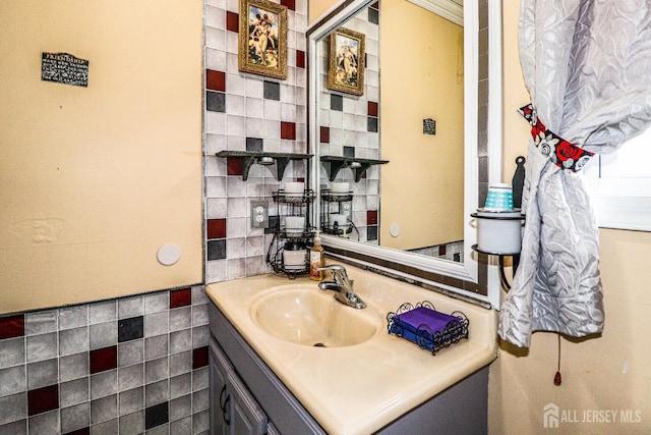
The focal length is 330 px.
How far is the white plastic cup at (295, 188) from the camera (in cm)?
153.5
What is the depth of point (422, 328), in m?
0.875
